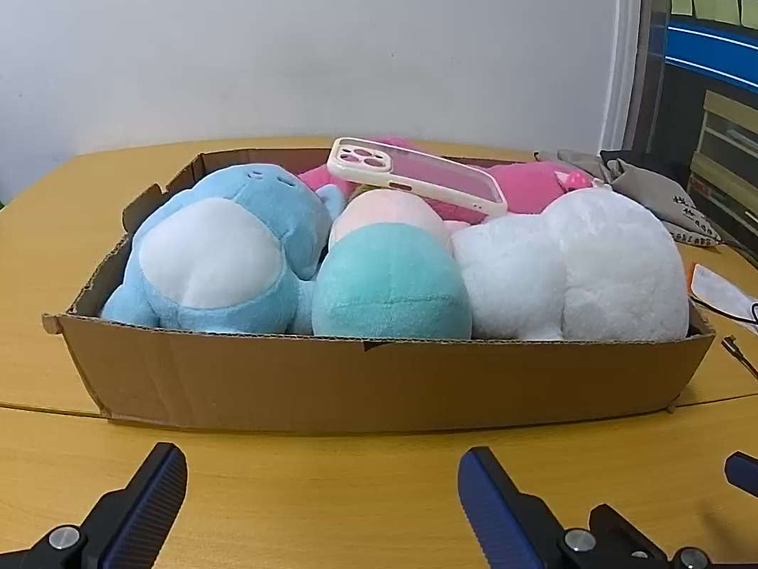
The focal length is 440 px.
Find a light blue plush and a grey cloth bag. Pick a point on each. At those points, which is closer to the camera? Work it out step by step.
Light blue plush: at (387, 279), depth: about 21.8 cm
Grey cloth bag: at (647, 186), depth: about 60.3 cm
Comparison: 21.8 < 60.3
Answer: light blue plush
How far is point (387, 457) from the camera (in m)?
0.253
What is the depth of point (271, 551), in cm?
20.5
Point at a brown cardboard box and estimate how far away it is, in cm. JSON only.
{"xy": [142, 376], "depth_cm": 23.1}
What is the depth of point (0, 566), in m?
0.065
